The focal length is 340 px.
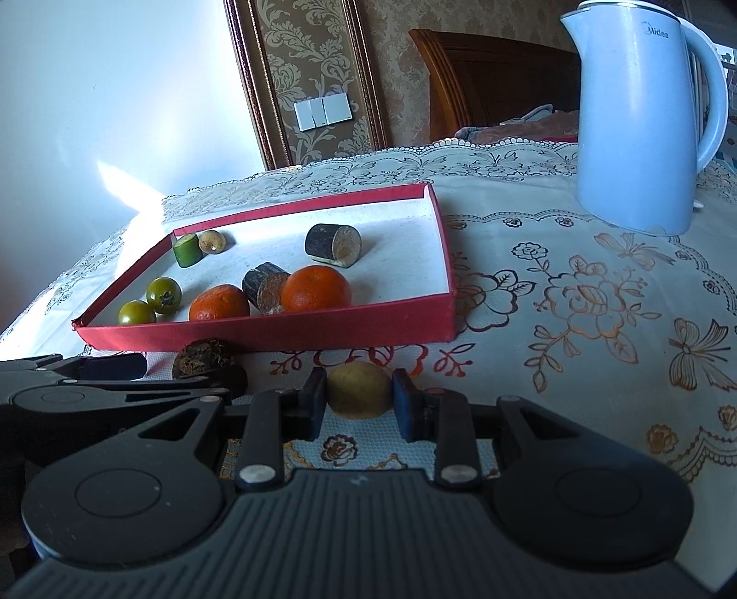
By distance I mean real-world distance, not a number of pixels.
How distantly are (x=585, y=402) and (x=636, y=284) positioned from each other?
117 millimetres

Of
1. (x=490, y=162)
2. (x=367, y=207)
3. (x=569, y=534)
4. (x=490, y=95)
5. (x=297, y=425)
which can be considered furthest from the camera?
(x=490, y=95)

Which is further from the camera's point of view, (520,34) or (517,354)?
(520,34)

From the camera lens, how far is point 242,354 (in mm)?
213

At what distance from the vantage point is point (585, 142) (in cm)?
27.1

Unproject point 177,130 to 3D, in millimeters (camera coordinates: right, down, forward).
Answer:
(-501, -448, 785)

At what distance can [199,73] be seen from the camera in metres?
0.732

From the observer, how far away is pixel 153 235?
51.7 cm

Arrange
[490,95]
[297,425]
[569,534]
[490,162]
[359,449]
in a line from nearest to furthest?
1. [569,534]
2. [297,425]
3. [359,449]
4. [490,162]
5. [490,95]

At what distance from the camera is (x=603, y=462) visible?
5.1 cm

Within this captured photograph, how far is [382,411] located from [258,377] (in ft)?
0.305

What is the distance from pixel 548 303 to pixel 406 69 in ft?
3.808

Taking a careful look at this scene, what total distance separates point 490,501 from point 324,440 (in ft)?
0.383

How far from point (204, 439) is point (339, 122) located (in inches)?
41.09

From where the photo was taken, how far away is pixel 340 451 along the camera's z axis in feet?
0.480

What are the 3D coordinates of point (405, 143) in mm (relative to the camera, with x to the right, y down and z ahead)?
(171, -532, 1151)

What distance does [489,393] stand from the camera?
6.01 inches

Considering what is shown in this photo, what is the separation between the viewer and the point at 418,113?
3.694 ft

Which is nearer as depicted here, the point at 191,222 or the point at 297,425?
the point at 297,425

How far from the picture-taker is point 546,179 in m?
0.376

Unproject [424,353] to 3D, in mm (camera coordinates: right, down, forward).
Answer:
(37, 34, 187)

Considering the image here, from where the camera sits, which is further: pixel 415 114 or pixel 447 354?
pixel 415 114

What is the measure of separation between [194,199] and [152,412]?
0.671 metres
